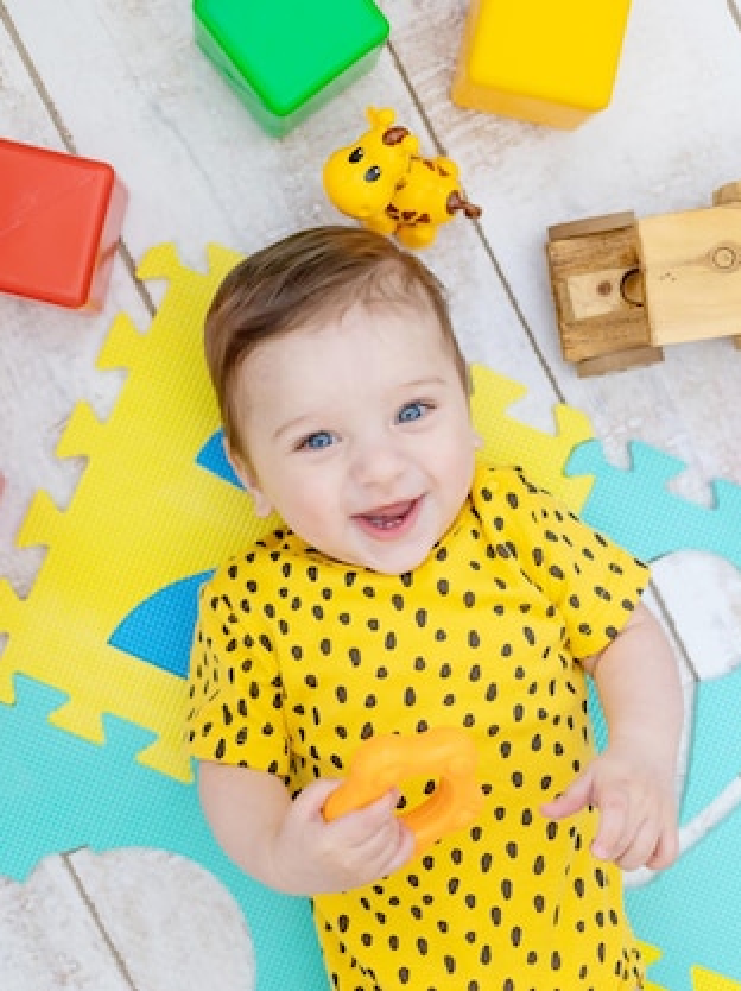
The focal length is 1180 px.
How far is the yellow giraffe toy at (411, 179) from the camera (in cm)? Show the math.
Endpoints: (365, 112), (482, 212)
True span ≈ 11.7 cm
Span in pixels = √((482 - 365)² + (212 - 112)²) = 154 px
Distance = focal length × true span / span in pixels = 1180 × 11.7 / 154 = 89.6 cm
